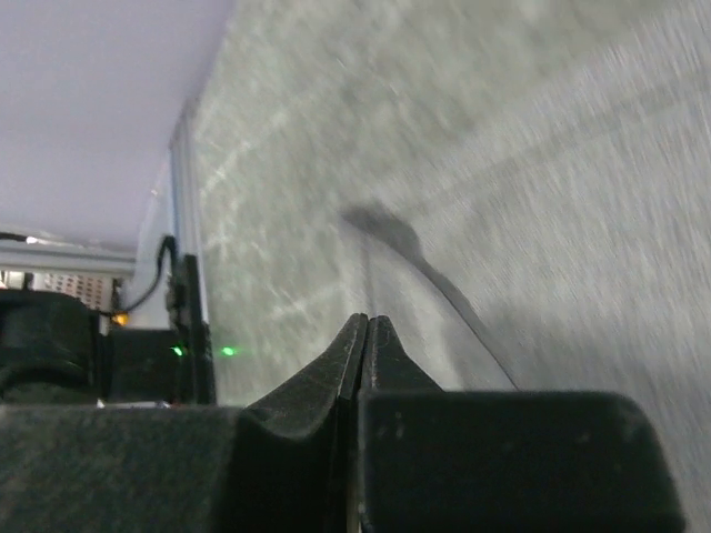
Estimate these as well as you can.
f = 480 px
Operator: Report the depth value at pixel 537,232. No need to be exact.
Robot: The depth at pixel 537,232 is 145 mm.
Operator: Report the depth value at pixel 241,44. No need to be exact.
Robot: The depth at pixel 241,44 is 421 mm.
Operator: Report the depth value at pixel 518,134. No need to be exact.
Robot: The depth at pixel 518,134 is 155 mm.
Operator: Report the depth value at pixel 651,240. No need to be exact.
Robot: The depth at pixel 651,240 is 115 mm.
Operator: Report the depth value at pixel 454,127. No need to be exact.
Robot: The depth at pixel 454,127 is 183 mm.
